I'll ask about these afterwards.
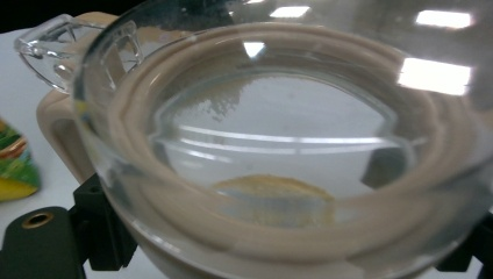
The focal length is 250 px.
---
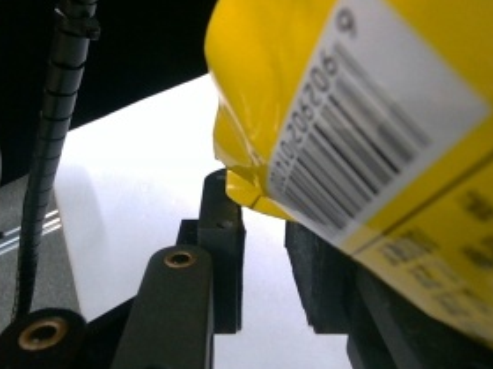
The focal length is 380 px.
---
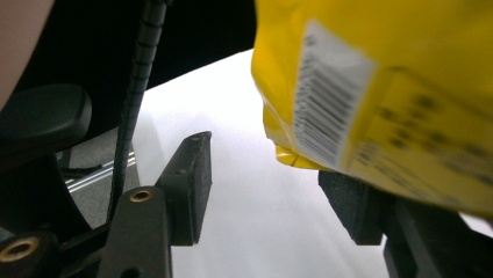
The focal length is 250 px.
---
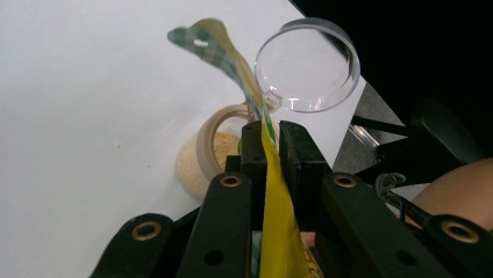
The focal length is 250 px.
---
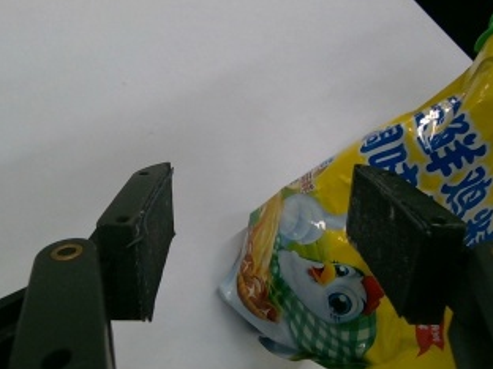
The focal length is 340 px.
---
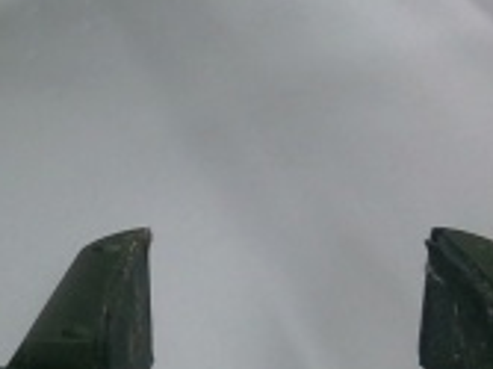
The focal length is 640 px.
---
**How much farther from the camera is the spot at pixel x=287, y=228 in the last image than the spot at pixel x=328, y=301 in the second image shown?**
0.109m

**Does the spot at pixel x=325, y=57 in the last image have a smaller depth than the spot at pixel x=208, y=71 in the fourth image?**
Yes

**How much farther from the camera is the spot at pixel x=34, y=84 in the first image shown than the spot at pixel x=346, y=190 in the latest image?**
0.100m

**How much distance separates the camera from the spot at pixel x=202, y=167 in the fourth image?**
0.204m

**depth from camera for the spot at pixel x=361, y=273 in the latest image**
0.183m

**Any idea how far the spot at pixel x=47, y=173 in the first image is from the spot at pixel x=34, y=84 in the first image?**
0.167m

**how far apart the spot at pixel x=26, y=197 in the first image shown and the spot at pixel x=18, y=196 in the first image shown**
0.005m

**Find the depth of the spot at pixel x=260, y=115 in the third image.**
0.293m

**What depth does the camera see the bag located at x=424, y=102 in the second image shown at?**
0.043m

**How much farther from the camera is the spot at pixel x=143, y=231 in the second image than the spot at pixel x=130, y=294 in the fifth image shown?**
0.207m

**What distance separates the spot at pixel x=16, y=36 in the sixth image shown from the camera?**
0.279m

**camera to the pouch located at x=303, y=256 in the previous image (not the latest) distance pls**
0.165m

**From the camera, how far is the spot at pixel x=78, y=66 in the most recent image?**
0.261m

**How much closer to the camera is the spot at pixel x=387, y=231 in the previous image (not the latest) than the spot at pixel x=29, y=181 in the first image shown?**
0.098m

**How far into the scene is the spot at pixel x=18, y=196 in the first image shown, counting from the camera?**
0.183m

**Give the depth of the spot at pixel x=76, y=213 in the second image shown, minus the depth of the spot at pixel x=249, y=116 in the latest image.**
0.074m

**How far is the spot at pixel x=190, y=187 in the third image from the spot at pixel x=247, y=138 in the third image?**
0.198m

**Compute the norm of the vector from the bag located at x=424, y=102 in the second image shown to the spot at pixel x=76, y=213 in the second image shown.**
0.305m

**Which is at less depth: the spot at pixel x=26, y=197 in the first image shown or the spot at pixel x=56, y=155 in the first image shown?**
The spot at pixel x=26, y=197 in the first image shown

